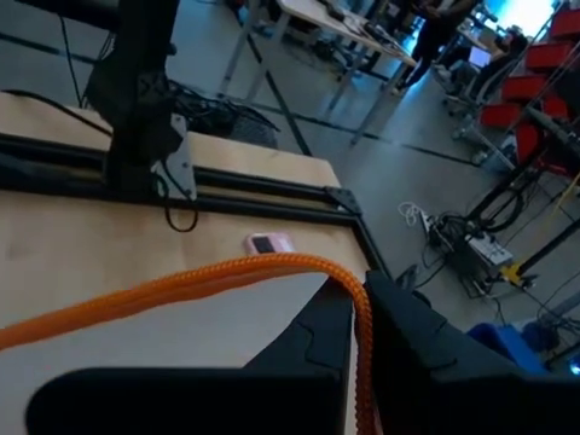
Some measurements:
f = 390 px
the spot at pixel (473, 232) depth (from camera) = 251 cm
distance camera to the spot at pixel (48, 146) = 49 cm
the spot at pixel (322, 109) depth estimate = 320 cm
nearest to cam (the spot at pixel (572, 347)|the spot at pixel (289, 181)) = the spot at pixel (289, 181)
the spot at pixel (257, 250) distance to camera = 54 cm
